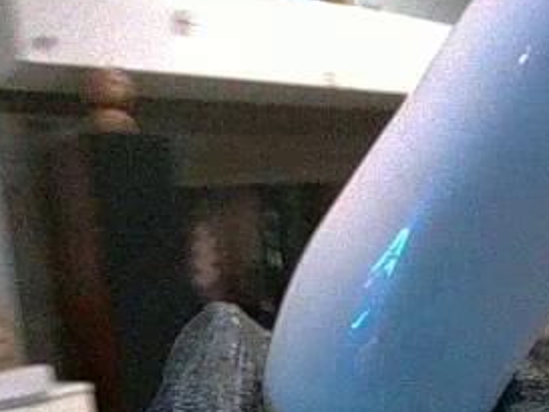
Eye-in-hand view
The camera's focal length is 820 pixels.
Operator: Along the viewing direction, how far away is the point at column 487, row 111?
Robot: Approximately 7.0cm.
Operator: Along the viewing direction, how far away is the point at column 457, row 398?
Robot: Approximately 6.9cm.
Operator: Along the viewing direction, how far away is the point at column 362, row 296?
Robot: Approximately 7.0cm.
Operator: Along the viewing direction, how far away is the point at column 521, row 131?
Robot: Approximately 6.9cm.
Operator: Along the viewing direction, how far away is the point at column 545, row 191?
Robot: Approximately 6.8cm.
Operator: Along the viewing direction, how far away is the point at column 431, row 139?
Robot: Approximately 7.2cm.
